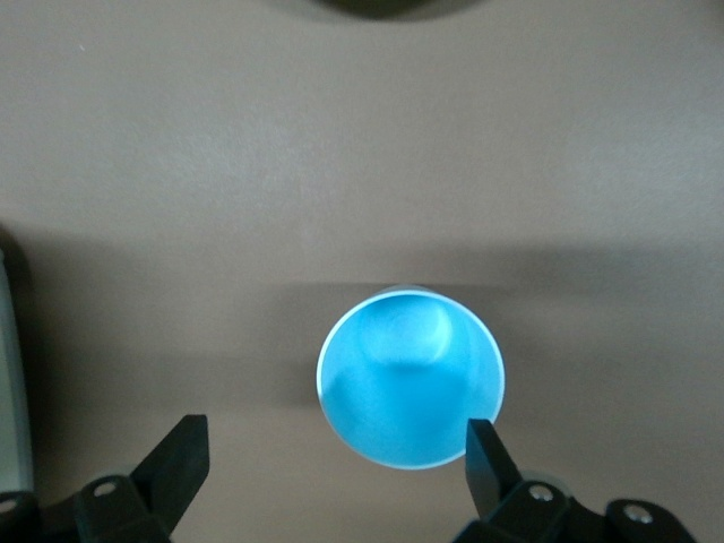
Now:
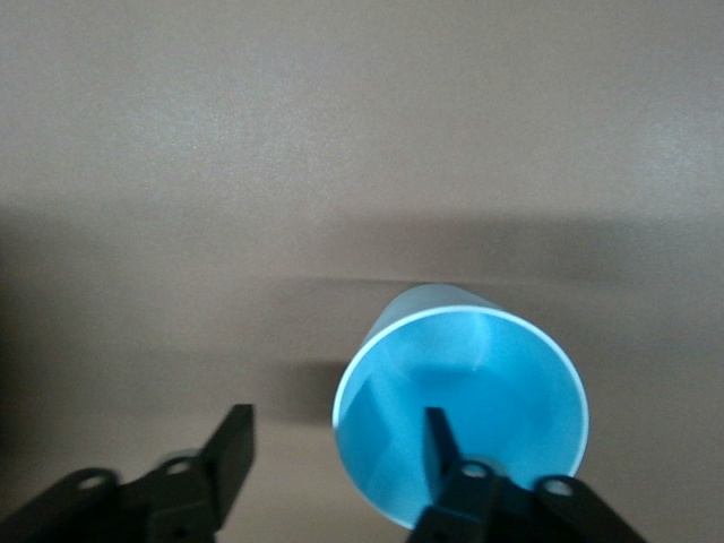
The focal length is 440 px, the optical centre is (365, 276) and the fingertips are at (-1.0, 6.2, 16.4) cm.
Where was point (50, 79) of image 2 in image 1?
[98, 131]
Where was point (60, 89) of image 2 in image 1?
[106, 139]
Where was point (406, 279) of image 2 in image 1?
[381, 282]
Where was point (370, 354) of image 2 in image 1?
[348, 341]
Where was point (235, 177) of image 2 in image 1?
[243, 203]
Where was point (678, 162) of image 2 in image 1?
[592, 182]
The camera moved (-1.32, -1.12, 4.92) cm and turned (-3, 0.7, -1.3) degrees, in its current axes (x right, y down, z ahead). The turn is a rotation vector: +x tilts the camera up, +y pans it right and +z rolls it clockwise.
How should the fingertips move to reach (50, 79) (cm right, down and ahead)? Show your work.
Same point in image 1: (98, 131)
Lens distortion: small
Corrected for the turn = (98, 131) rotated by (3, -0.7, 1.3) degrees = (89, 97)
Disparity in x = 89 − 50 = 39 px
Pixels from centre = 89 − 365 = -276 px
Depth = (focal length × move right − pixels from centre × move ahead) / disparity = (440 × (-1.32) − (-276) × 4.92) / 39 = (-580.8 − (-1357.92)) / 39 = 777.12 / 39 = 19.9 cm
Right of the camera ≈ -14.4 cm
Down from the camera ≈ -9.0 cm
From the fingertips = (right, down, depth) − fingertips = (-14.4, -9.0, 19.9) − (-1.0, 6.2, 16.4) = (-13.4, -15.2, 3.5) cm
If I closed now, would that point be between the fingertips? no
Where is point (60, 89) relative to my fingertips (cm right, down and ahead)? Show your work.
Same point in image 1: (106, 139)
Lens distortion: small
Corrected for the turn = (106, 139) rotated by (3, -0.7, 1.3) degrees = (97, 106)
Disparity in x = 97 − 60 = 37 px
Pixels from centre = 97 − 365 = -268 px
Depth = (focal length × move right − pixels from centre × move ahead) / disparity = (440 × (-1.32) − (-268) × 4.92) / 37 = (-580.8 − (-1318.56)) / 37 = 737.76 / 37 = 19.9 cm
Right of the camera ≈ -13.9 cm
Down from the camera ≈ -8.6 cm
From the fingertips = (right, down, depth) − fingertips = (-13.9, -8.6, 19.9) − (-1.0, 6.2, 16.4) = (-12.9, -14.8, 3.5) cm
If I closed now, would that point be between the fingertips? no
